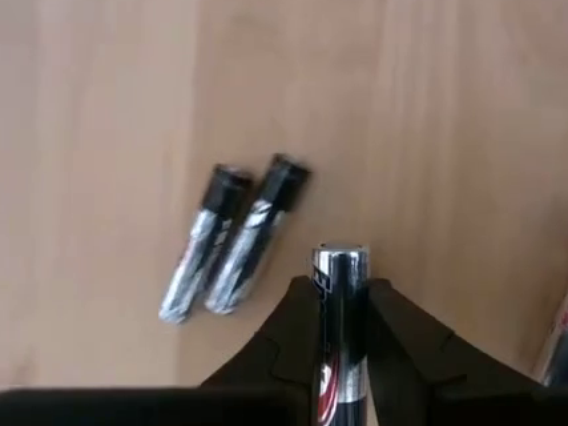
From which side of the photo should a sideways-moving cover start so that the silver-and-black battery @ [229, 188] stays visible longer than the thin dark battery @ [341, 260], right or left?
Right.

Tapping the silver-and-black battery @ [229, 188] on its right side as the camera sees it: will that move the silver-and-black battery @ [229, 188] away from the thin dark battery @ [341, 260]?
Yes.

